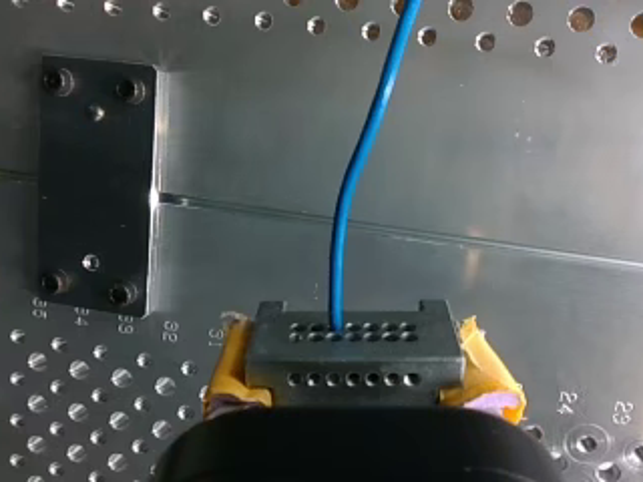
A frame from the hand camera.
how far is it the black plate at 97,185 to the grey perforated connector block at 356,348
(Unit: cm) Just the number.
16.8

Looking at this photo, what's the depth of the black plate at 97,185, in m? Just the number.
0.242

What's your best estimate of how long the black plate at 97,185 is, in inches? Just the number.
3.9

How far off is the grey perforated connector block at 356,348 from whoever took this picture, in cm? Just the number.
11.6

